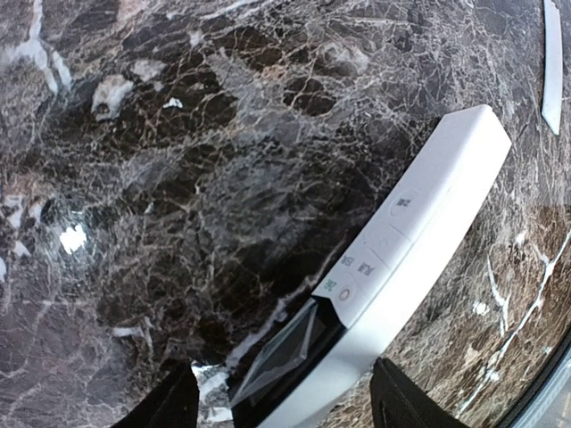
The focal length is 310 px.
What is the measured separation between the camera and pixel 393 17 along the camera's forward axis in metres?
0.112

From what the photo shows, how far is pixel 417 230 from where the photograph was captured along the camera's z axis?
0.090 metres

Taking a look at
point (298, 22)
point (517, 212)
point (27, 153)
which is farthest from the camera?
point (517, 212)

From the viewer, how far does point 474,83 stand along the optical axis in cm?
12.8

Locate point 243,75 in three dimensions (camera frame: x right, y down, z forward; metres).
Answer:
(-0.012, -0.048, 0.098)

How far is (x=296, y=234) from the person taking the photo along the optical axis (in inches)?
4.29

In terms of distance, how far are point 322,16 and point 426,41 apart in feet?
0.179

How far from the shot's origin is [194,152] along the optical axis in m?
0.096

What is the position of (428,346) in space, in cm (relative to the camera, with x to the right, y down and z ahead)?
(7.8, 6.8, 13.5)

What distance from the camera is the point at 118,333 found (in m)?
0.095

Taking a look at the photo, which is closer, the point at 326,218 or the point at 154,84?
the point at 154,84

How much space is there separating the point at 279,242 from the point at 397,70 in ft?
0.287

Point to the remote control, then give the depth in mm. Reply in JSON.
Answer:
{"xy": [419, 223], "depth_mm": 90}

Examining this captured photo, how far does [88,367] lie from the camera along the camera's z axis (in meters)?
0.092

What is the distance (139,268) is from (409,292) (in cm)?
9.0

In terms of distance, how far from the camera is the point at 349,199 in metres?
0.113

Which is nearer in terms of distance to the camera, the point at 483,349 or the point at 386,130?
the point at 386,130

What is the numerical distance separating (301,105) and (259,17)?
38 millimetres
